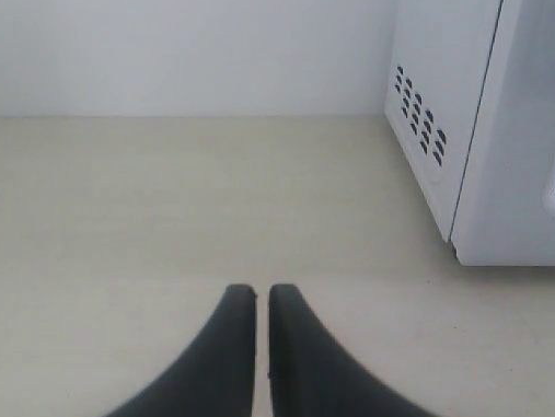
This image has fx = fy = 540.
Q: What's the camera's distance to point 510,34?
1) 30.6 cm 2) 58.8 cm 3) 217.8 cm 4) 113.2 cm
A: 1
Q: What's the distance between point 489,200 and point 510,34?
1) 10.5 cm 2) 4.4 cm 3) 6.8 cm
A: 1
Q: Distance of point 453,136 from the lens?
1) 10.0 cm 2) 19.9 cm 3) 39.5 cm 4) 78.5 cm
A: 3
